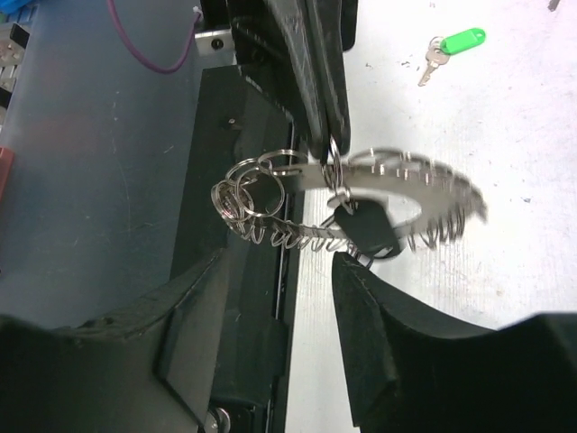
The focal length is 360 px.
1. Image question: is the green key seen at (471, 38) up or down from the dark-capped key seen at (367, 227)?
up
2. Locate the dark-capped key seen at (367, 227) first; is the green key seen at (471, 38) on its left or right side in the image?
right
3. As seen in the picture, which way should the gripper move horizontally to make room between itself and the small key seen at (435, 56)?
left
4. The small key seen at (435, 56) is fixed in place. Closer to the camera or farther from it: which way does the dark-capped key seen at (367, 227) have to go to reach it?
farther
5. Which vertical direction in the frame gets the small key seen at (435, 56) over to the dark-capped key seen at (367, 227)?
down
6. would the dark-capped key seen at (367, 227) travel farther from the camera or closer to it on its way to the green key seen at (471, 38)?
farther
